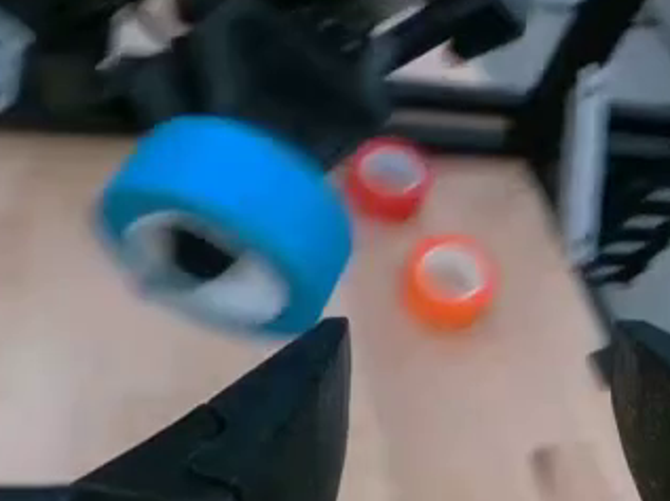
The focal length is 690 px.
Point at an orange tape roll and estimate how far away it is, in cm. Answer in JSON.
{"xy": [453, 273], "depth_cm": 46.0}
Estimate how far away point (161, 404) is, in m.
0.364
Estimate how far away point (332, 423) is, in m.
0.090
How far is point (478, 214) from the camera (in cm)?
54.0
